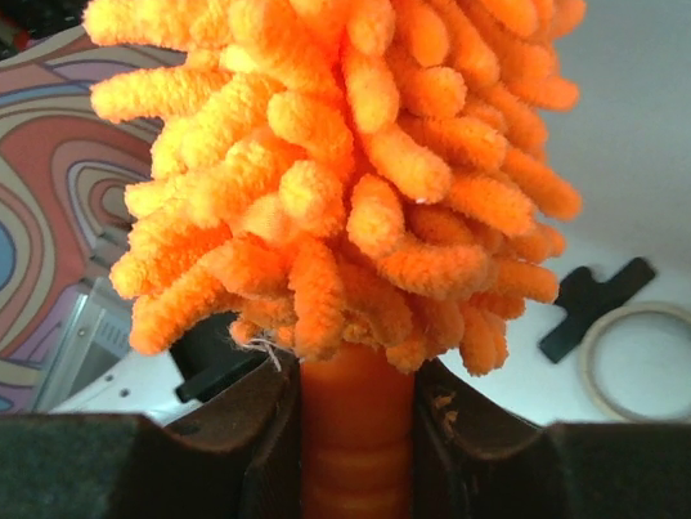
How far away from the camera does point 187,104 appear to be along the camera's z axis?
0.089m

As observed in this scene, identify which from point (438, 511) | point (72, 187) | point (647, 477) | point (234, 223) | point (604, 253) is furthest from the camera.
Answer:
point (72, 187)

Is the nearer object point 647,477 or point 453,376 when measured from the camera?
point 647,477

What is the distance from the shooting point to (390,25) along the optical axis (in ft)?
0.270

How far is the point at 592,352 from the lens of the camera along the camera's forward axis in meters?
0.365

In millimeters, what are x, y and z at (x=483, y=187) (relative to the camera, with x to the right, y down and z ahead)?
(25, -13, 91)

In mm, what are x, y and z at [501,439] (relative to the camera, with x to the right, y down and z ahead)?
(23, 27, 74)

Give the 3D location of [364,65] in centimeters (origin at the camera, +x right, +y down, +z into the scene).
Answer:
(0.3, -3.2, 8.4)

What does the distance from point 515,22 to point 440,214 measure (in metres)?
0.038

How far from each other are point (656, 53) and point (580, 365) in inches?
10.14

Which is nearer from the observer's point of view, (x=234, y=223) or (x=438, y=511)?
(x=438, y=511)

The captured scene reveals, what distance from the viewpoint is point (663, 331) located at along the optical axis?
353 millimetres

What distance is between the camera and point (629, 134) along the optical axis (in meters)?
0.396

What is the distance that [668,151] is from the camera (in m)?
0.381

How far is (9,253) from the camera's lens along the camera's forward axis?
551 mm

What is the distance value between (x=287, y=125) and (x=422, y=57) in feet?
0.088

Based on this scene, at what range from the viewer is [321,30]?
8.0cm

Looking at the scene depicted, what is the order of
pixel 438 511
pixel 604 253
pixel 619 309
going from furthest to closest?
pixel 604 253, pixel 619 309, pixel 438 511

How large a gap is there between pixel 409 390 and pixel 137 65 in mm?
613

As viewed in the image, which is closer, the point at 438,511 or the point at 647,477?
the point at 647,477

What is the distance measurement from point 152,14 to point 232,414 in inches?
2.60

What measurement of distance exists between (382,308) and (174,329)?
36mm

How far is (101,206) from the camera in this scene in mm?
622
